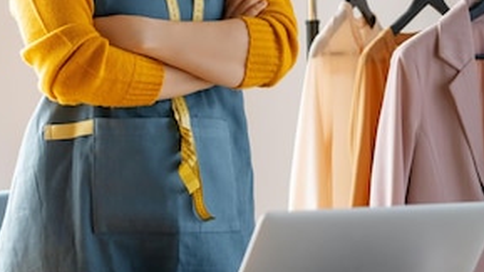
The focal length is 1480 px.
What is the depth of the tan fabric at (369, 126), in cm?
288.5
